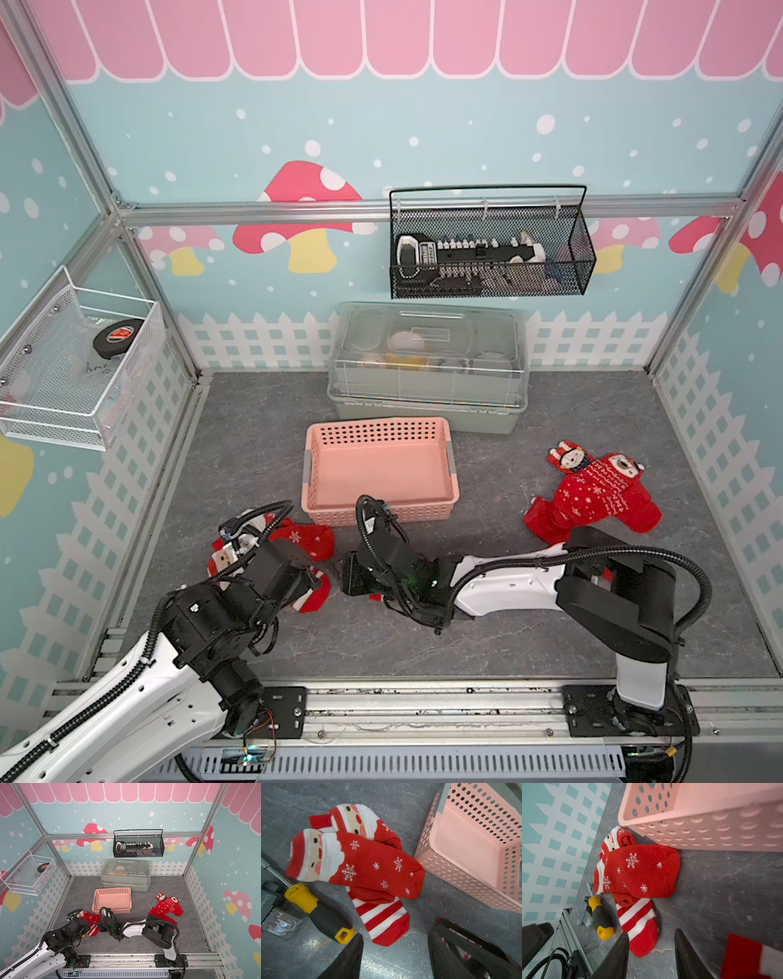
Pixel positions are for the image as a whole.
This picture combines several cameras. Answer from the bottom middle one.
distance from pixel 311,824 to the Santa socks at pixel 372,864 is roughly 12 cm
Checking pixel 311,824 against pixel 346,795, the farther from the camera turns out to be pixel 346,795.
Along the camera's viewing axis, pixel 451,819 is 29 cm out.
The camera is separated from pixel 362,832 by 19 cm.
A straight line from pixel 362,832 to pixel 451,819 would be 25 cm long.
